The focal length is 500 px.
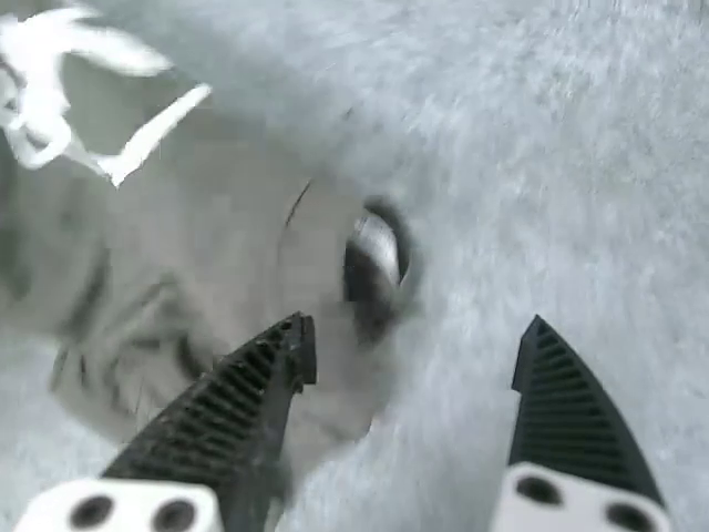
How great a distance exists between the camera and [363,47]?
8.08 inches

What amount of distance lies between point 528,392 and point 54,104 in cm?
21.1

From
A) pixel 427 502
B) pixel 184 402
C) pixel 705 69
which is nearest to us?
pixel 184 402

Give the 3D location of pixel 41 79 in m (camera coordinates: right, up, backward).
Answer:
(-0.126, 0.074, -0.207)

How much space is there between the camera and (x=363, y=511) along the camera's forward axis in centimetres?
27.3

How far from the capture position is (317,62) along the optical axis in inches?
8.16

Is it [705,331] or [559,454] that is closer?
[559,454]

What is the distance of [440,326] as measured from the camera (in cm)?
24.1

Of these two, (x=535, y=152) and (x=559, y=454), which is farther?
(x=535, y=152)

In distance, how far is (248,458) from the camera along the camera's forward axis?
0.09m

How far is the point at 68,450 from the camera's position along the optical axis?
0.26 metres

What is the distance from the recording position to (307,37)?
20.5cm

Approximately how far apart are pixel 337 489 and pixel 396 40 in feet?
0.73

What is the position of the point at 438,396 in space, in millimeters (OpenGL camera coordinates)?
(46, -68, -253)

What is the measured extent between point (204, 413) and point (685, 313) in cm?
23.5

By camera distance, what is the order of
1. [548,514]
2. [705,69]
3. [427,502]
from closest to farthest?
[548,514] < [705,69] < [427,502]

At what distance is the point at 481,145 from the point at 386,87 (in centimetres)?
4.8

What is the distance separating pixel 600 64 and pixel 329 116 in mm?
113

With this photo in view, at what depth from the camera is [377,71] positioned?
208mm

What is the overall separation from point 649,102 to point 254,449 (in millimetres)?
211

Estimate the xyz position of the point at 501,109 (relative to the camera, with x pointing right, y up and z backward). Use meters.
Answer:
(0.065, 0.063, -0.212)

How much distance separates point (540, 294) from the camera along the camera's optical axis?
0.24m

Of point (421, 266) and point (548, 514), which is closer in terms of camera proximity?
point (548, 514)
